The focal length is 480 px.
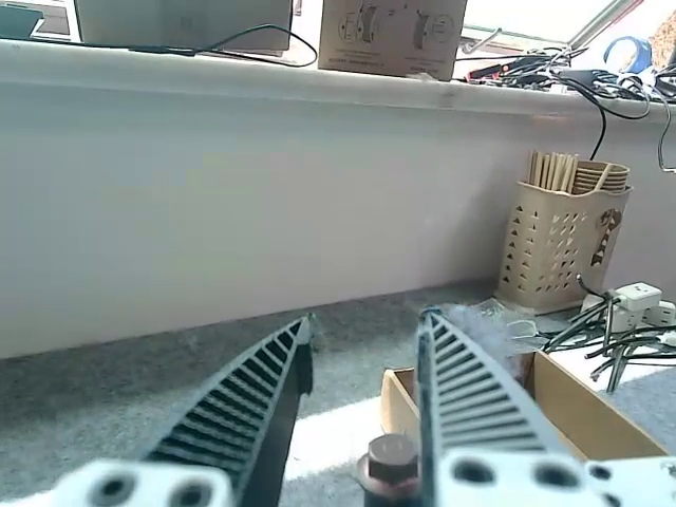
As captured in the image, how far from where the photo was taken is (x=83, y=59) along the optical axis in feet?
1.156

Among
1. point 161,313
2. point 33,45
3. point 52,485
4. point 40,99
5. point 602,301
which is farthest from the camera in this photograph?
point 602,301

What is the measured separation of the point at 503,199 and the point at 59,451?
1.916ft

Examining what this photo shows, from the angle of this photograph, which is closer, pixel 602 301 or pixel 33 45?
pixel 33 45

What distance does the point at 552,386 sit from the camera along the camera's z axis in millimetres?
408

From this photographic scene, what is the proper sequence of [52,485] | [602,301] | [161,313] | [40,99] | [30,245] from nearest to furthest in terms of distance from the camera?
[52,485], [40,99], [30,245], [161,313], [602,301]

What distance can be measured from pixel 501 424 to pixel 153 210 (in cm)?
43.1

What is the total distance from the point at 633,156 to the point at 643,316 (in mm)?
285

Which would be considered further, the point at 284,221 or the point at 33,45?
the point at 284,221

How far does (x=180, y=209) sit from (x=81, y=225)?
85mm

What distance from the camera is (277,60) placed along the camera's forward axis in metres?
0.457

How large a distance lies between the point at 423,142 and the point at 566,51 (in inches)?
15.20

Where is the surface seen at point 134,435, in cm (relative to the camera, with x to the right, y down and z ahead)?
(-15.3, 13.7, 36.0)

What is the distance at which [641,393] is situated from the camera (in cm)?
46.5

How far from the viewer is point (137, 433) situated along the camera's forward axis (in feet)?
1.191

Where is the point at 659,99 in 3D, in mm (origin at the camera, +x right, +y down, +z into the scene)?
(505, -241, 747)

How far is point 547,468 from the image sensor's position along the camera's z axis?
0.233 ft

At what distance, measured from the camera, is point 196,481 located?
0.073m

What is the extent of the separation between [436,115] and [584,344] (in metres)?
0.315

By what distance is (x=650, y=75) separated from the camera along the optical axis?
0.791 metres

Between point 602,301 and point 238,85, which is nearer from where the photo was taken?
point 238,85

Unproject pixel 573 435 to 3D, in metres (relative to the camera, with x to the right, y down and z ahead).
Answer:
(0.191, 0.148, 0.389)

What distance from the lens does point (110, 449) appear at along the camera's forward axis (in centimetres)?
34.6
